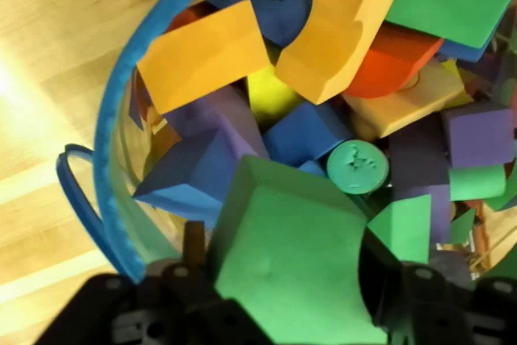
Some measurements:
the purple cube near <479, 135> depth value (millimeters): 277
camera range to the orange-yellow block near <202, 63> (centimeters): 23.0
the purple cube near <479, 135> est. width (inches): 1.7
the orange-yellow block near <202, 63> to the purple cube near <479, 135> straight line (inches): 7.5
